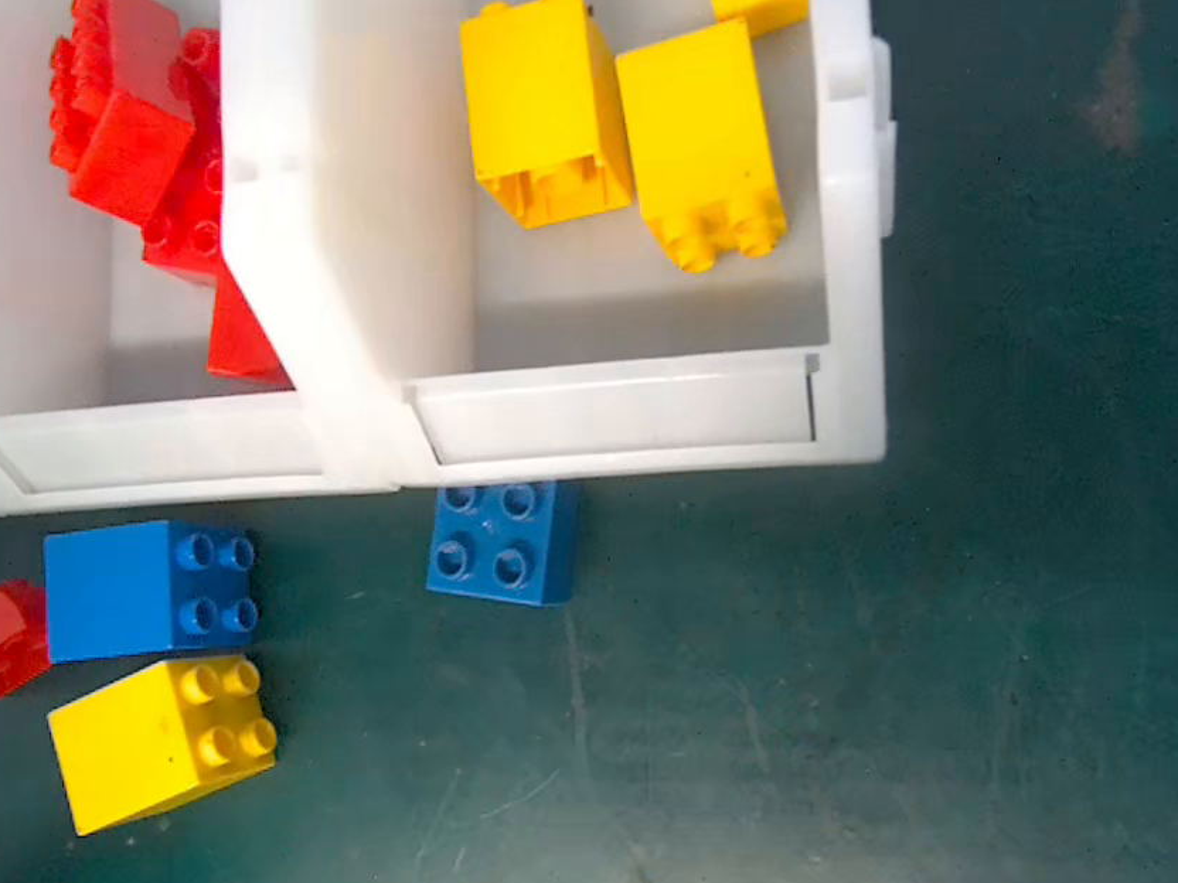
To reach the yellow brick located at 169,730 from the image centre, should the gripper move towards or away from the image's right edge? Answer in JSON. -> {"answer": "away from"}
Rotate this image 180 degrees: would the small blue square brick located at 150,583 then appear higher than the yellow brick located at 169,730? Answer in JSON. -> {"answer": "no"}
